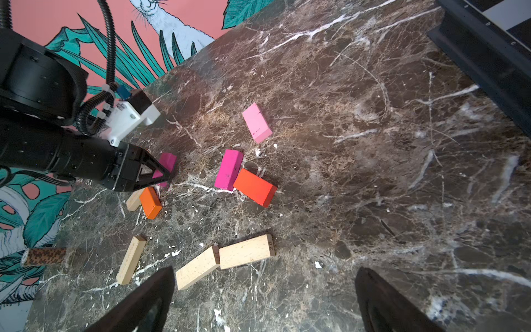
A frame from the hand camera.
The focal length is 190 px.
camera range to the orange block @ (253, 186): 26.0 centimeters
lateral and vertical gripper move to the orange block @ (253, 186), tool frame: 1.5 centimeters to the left and 4.6 centimeters down
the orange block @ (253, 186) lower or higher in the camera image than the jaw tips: higher
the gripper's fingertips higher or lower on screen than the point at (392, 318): higher
